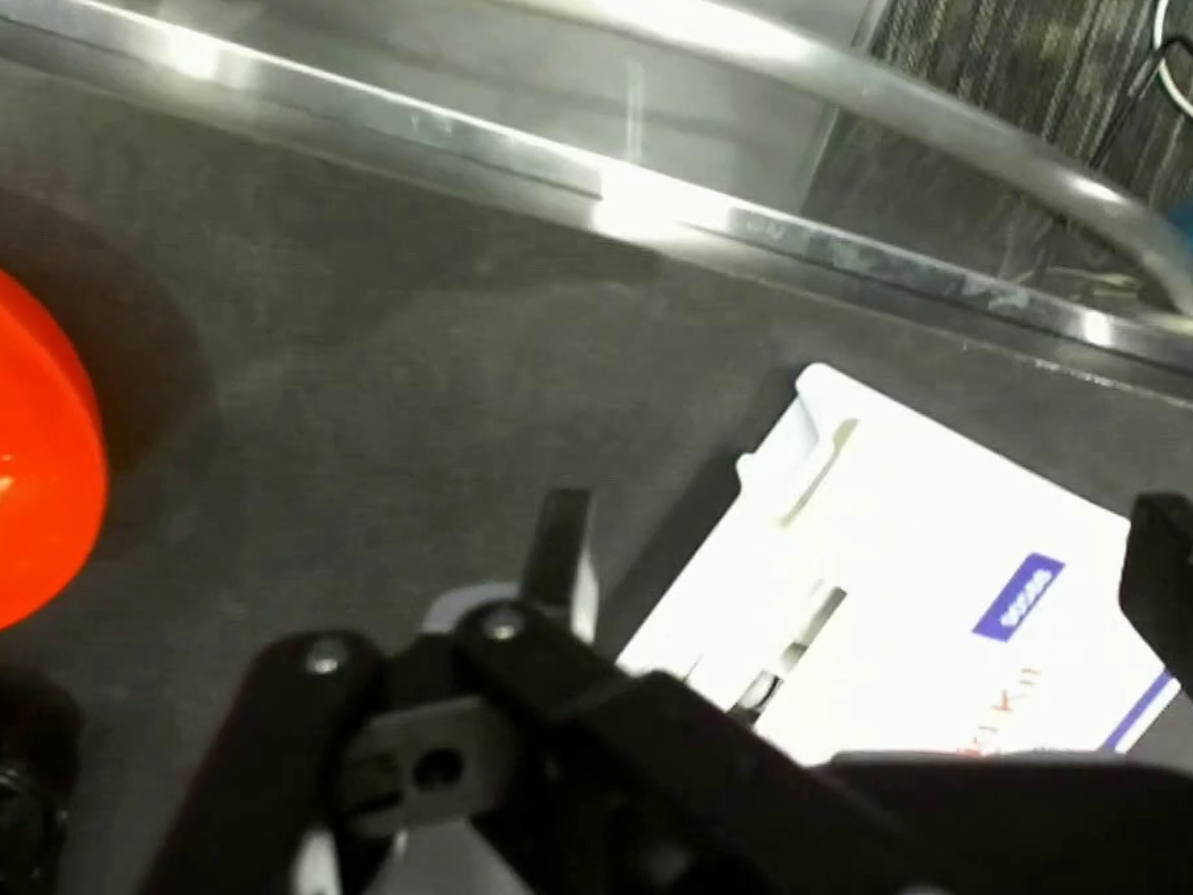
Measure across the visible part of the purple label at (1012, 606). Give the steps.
True size ≈ 3.5 cm
Endpoints: (989, 637), (1049, 557)
Apparent size = sqrt((1049 - 989)^2 + (637 - 557)^2) = 100 px
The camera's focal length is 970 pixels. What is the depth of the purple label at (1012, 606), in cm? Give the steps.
Distance from the camera = focal length * true size / apparent size = 970 * 3.5 / 100 = 34.0 cm
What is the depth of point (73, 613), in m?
0.34
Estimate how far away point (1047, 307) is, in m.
0.36
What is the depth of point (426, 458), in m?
0.34
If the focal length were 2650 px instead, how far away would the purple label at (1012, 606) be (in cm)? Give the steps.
Distance from the camera = focal length * true size / apparent size = 2650 * 3.5 / 100 = 92.8 cm
